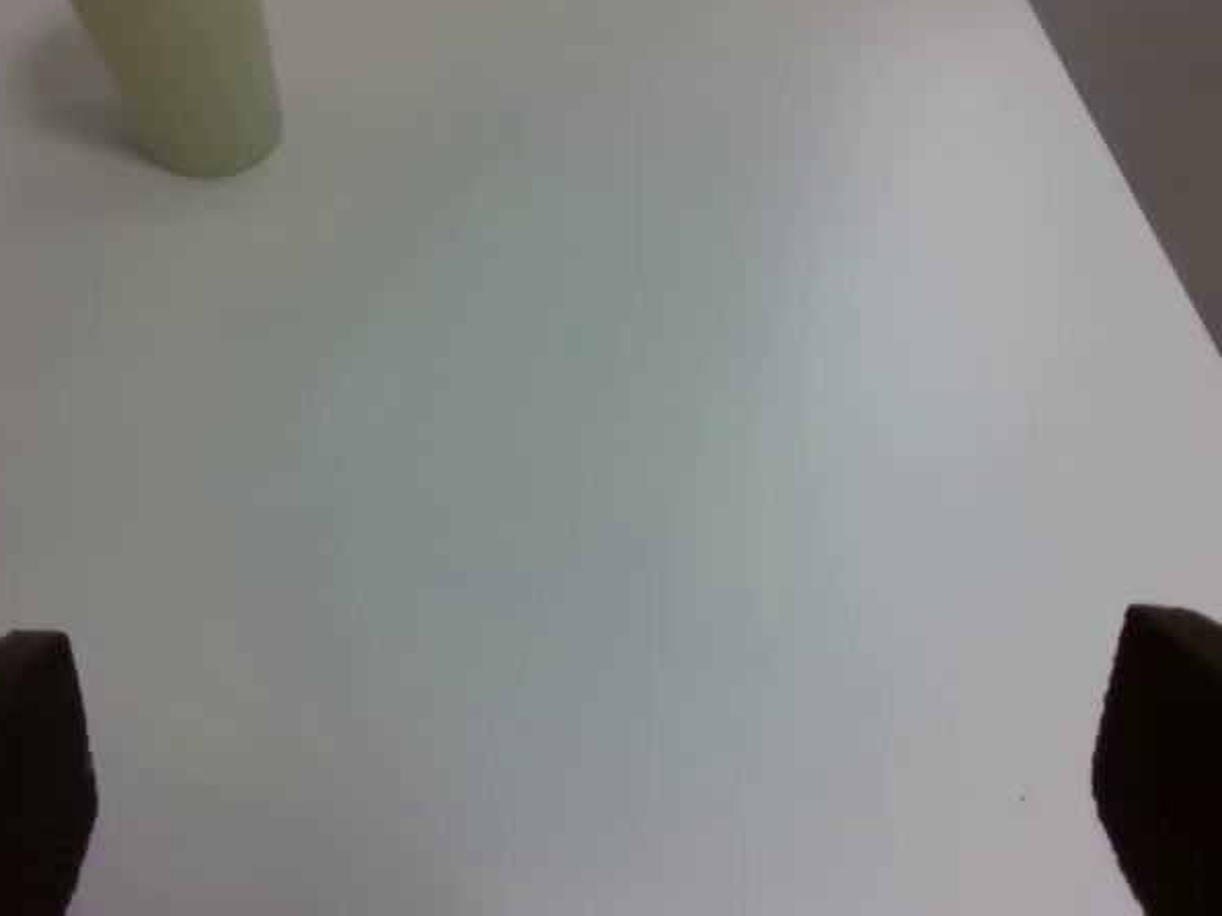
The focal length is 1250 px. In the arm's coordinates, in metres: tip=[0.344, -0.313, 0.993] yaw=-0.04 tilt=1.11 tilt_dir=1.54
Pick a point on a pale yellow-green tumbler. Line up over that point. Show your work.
Pale yellow-green tumbler: pixel (165, 44)
Spot straight below the gripper: below the picture
Offset right in the picture ≈ -0.134 m
Offset up in the picture ≈ 0.332 m
Picture right, in the arm's axes = (cos(yaw), sin(yaw)) = (cos(-0.04), sin(-0.04)) = (0.999, -0.040)
Picture up, in the arm's axes = (-sin(yaw), cos(yaw)) = (0.040, 0.999)
Move = offset right · picture right + offset up · picture up = -0.134 · (0.999, -0.040) + 0.332 · (0.040, 0.999) = (-0.121, 0.337) m
New position = tip + move = (0.344, -0.313) + (-0.121, 0.337) = (0.223, 0.024) m
Distance to move = √((-0.121)² + 0.337²) = 0.358 m
Lined up before moving (within 0.02 m)? 0.358 ≥ 0.02, so no
